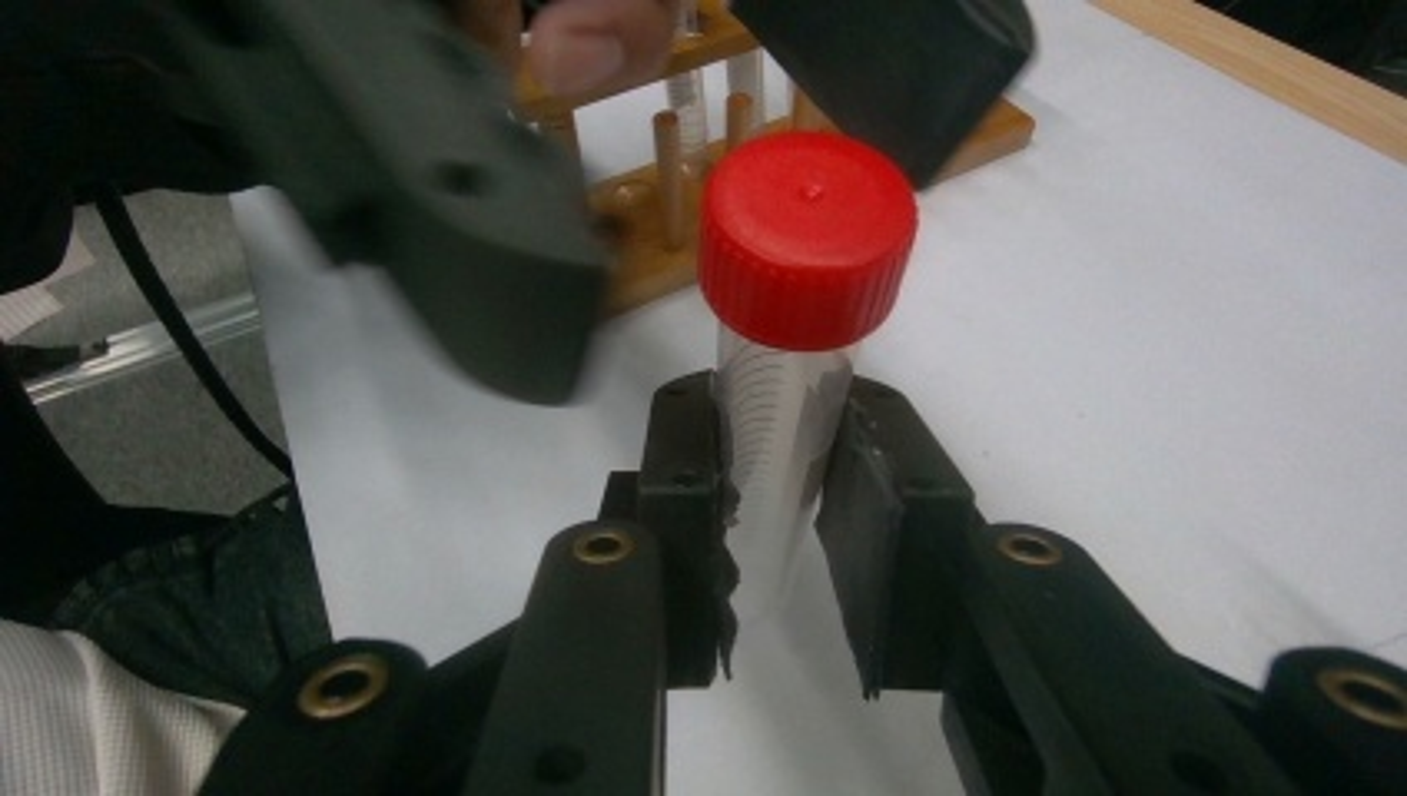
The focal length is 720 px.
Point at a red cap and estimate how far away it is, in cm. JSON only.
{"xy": [808, 213], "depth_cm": 5.5}
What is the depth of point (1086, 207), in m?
0.332
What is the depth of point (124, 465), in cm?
106.0
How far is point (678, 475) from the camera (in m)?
0.076
